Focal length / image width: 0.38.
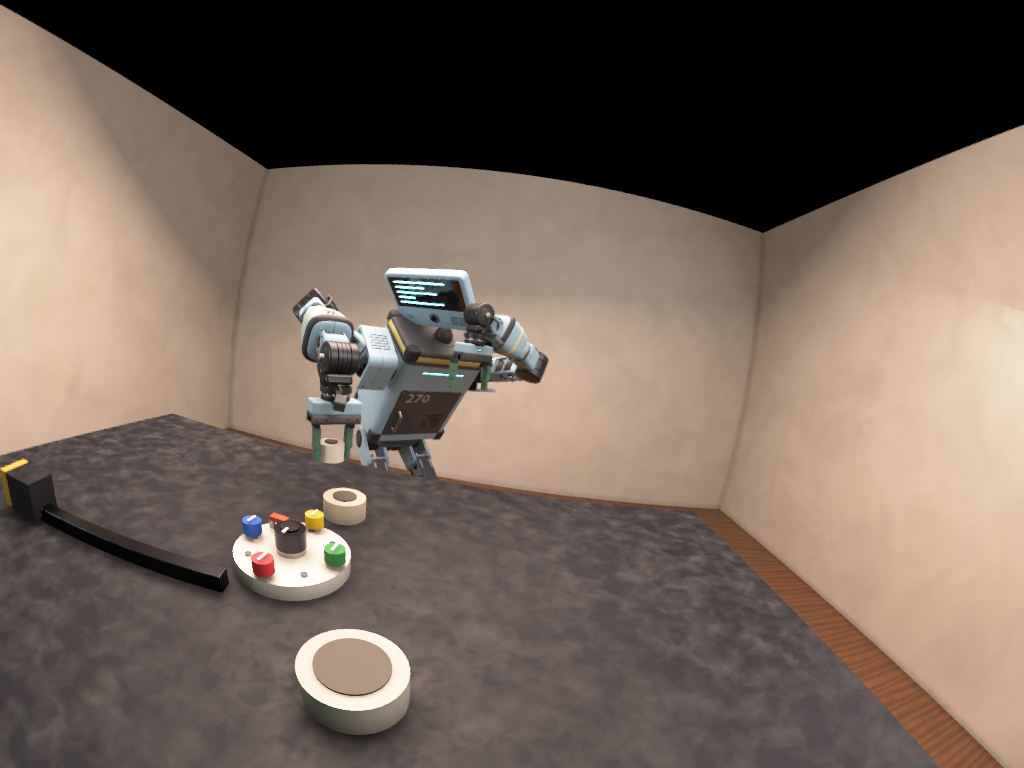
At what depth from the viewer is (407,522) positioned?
810 mm

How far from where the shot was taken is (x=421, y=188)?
2.971 m

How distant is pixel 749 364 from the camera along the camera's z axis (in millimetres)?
3054

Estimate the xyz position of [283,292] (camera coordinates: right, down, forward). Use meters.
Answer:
(-2.062, -0.826, 3.070)

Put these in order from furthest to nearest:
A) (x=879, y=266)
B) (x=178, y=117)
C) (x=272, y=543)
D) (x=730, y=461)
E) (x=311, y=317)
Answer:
(x=730, y=461) > (x=178, y=117) > (x=879, y=266) > (x=311, y=317) > (x=272, y=543)

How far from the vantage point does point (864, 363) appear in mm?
1692

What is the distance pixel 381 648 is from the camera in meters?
0.369

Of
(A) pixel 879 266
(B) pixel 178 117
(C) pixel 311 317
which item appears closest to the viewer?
(C) pixel 311 317

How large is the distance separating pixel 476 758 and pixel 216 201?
3807 millimetres

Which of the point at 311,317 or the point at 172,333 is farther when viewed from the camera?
the point at 172,333

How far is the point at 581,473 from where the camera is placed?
10.390 ft

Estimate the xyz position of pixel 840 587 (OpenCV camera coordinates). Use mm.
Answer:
(1920, 1190, 1504)

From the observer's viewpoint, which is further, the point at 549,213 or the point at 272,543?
the point at 549,213

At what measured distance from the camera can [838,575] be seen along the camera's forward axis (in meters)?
1.555

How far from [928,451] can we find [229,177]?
204.01 inches

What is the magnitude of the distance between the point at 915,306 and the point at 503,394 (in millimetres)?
2936

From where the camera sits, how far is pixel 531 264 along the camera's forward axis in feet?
9.903

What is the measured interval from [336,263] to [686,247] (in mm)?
2993

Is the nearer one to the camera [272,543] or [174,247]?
[272,543]

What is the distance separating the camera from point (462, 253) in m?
3.019

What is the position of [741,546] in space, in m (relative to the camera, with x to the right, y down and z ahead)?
(1.698, 1.202, 2.393)

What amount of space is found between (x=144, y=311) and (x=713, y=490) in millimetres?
4903

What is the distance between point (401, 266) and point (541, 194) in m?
1.292
